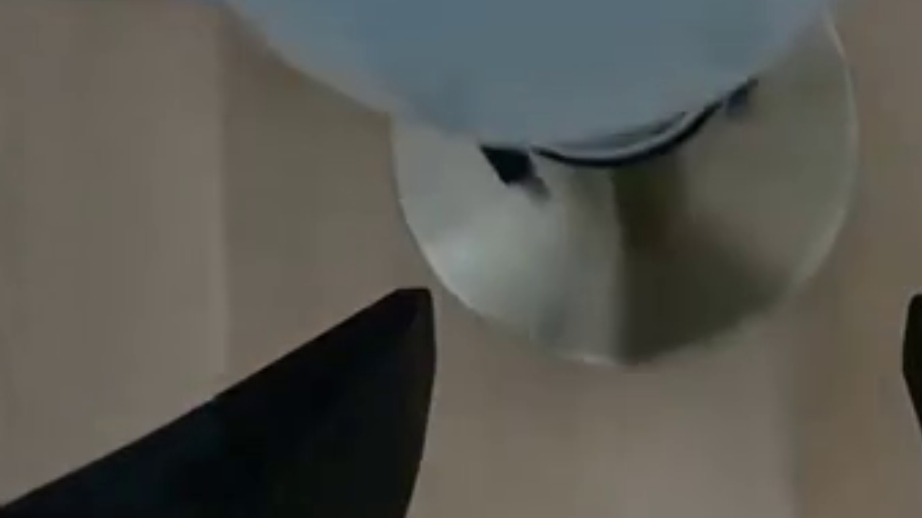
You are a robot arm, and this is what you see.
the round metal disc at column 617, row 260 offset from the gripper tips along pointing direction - 9.1 centimeters
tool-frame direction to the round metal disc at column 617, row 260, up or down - down
